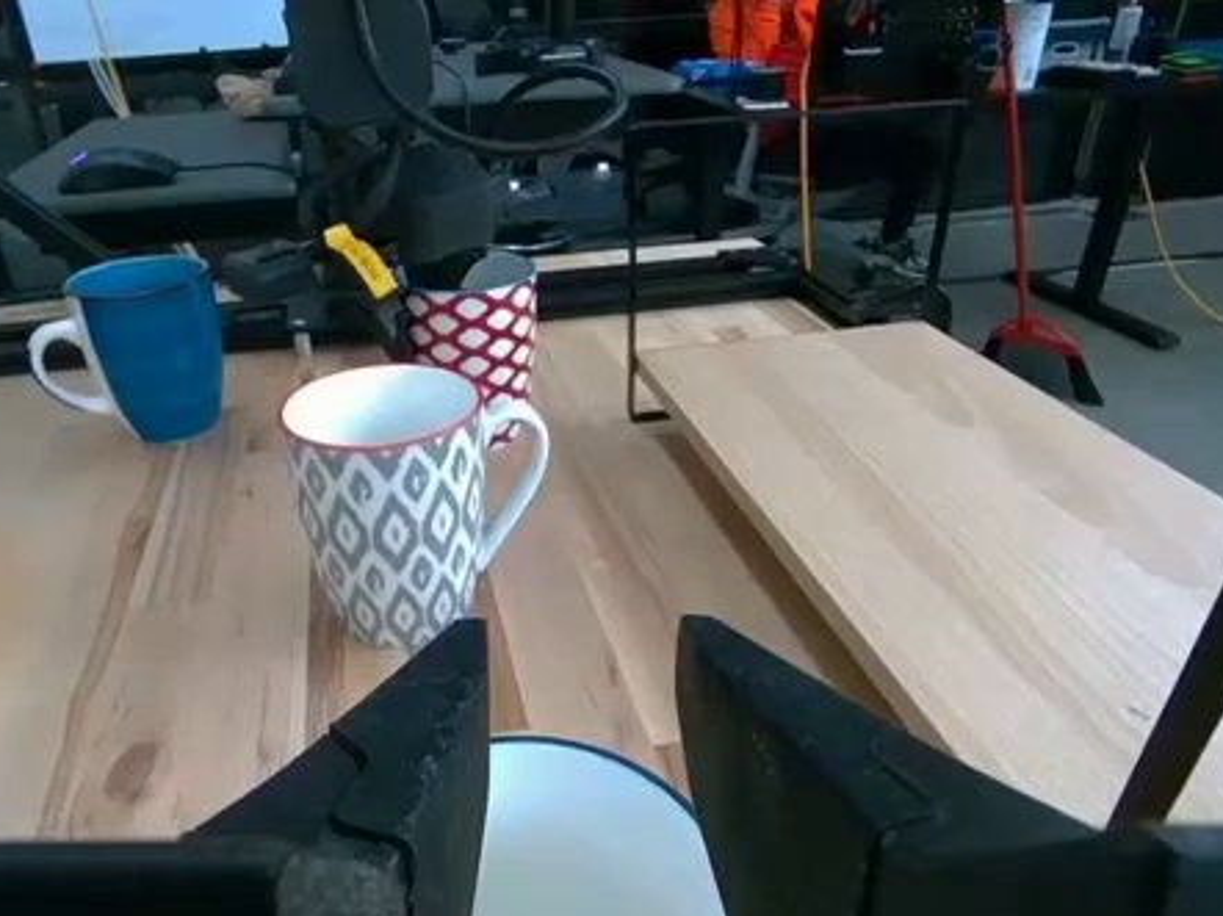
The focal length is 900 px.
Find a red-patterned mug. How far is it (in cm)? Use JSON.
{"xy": [471, 327], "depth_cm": 49.8}
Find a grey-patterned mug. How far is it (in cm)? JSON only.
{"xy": [355, 469], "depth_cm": 34.0}
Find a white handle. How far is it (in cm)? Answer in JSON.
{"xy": [507, 410], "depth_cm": 38.2}
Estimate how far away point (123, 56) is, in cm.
267.1
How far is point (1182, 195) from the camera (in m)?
3.700
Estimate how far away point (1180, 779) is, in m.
0.192
